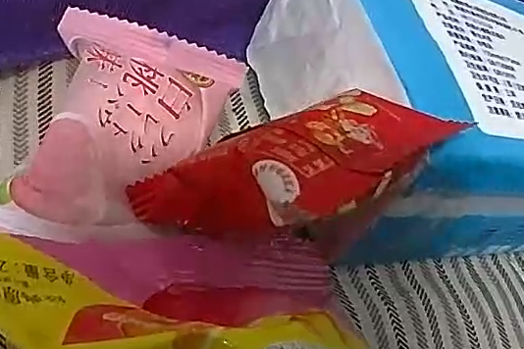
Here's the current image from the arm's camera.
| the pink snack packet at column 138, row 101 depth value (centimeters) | 15 |
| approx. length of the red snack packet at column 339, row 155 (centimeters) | 7 |
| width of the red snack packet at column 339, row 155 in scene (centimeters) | 2 |
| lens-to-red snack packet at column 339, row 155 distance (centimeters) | 12 |
